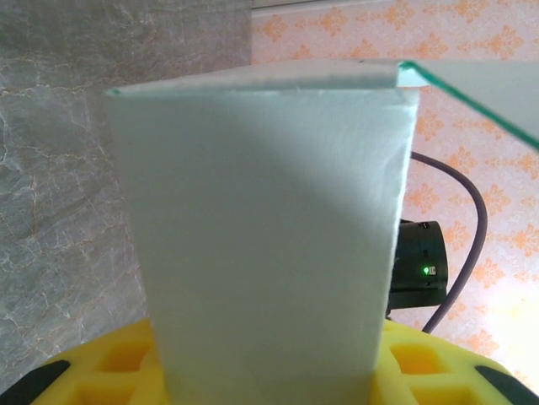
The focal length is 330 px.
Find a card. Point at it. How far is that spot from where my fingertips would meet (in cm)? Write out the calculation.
Where the fingertips would meet: pixel (269, 326), depth: about 9.4 cm
Card: pixel (261, 219), depth: about 5.0 cm
Ahead = object depth - fingertip depth = 5.0 - 9.4 = -4.4 cm
Right of the fingertips: about -0.2 cm
Down from the fingertips: about -3.2 cm
Straight-line distance = sqrt(ahead^2 + right^2 + down^2) = sqrt((-4.4)^2 + (-0.2)^2 + (-3.2)^2) = 5.4 cm
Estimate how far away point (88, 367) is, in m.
0.061
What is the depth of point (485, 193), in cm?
61.9
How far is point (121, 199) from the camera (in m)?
0.314
